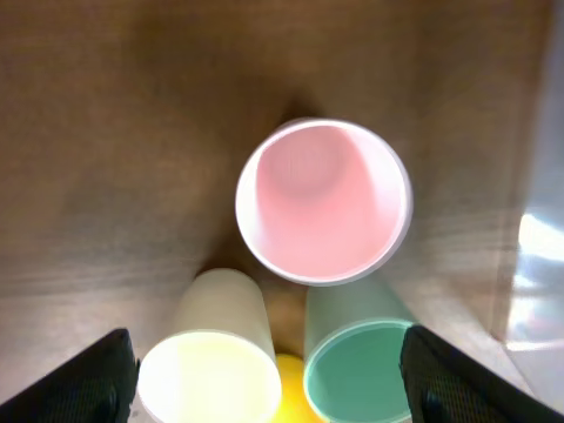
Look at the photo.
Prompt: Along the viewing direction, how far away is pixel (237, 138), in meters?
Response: 0.239

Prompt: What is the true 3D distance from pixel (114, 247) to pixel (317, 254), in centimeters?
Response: 15.2

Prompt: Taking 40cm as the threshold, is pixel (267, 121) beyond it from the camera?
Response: no

